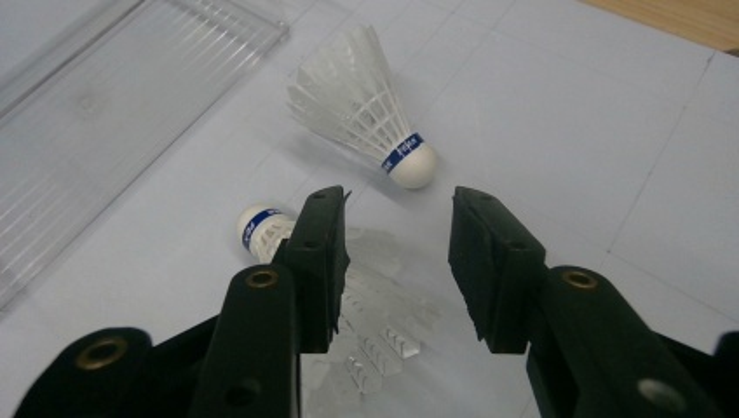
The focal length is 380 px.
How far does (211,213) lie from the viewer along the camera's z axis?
0.213 m

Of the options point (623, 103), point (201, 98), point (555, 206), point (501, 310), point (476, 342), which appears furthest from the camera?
point (201, 98)

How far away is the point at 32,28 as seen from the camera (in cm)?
29.2

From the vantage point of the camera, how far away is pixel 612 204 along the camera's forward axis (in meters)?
0.193

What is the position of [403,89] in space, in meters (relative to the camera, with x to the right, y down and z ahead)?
(0.021, -0.074, 0.234)

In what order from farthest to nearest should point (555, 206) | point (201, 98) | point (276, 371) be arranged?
point (201, 98), point (555, 206), point (276, 371)

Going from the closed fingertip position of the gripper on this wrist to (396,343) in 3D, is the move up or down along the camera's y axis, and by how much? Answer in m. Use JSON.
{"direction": "down", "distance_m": 0.056}

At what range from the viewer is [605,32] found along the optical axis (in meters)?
0.238

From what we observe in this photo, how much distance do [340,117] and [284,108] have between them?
0.067 m

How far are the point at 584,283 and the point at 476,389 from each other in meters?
0.114

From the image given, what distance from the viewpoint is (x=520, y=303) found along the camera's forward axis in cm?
7.6

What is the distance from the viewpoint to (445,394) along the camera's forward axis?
0.543 ft

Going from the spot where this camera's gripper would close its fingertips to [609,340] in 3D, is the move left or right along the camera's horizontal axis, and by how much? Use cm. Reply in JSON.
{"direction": "right", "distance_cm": 2.7}

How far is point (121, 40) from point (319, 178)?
0.646 feet

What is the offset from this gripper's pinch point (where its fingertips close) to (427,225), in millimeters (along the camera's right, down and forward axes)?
(22, 2, 85)

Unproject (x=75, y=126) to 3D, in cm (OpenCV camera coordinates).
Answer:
(-19.2, -5.4, 24.6)

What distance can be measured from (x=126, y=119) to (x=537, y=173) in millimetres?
255

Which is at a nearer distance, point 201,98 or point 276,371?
point 276,371

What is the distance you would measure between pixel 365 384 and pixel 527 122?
165mm

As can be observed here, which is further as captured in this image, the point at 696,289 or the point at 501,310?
the point at 696,289

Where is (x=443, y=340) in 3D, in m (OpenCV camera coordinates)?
(0.034, 0.061, 0.175)

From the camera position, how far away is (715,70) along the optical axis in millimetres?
218

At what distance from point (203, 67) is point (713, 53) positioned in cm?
31.8

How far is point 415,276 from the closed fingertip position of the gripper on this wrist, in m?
0.081

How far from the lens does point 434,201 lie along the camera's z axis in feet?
0.665

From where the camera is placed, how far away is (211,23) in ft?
0.899

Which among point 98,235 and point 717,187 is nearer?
point 717,187
